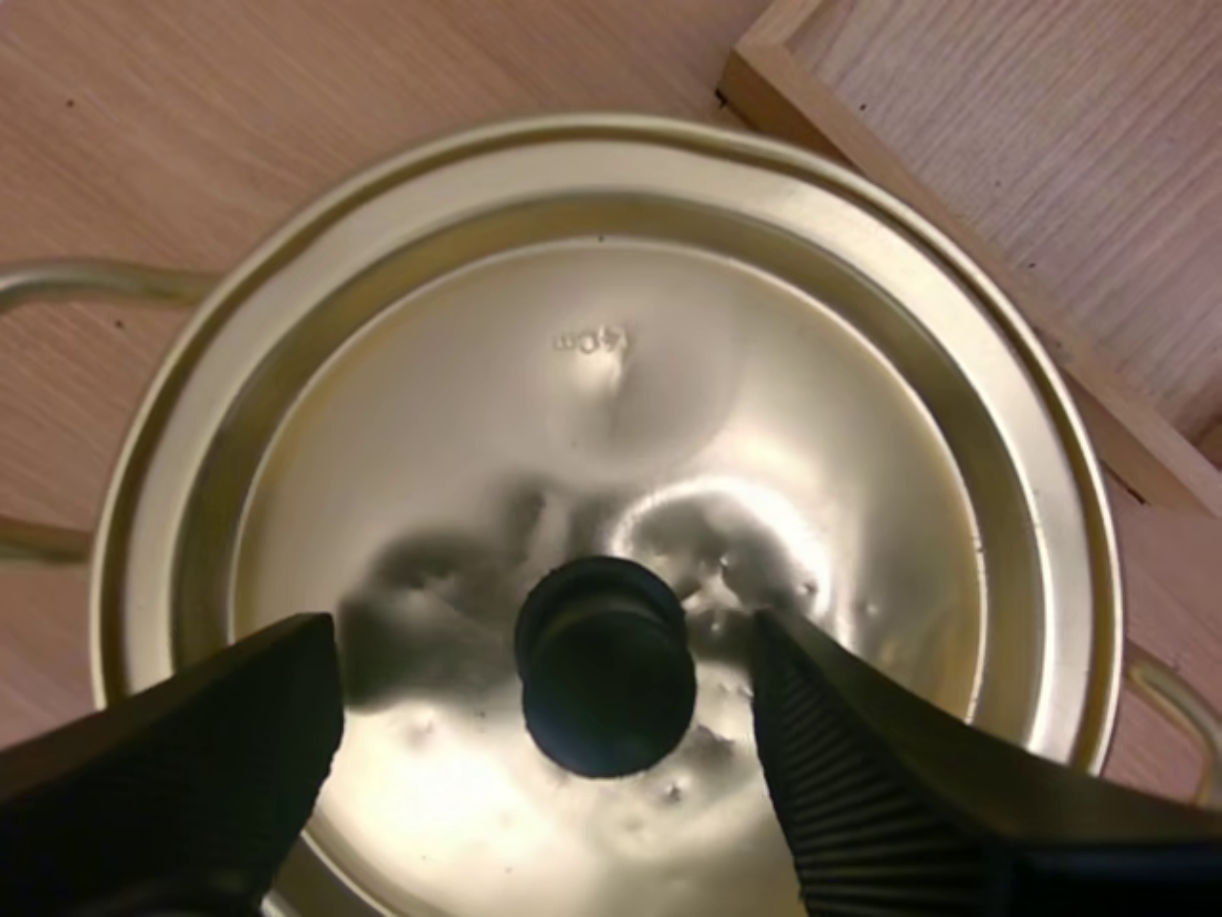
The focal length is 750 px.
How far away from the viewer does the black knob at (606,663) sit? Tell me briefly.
It's roughly 10.7 cm from the lens.

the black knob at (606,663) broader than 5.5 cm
No.

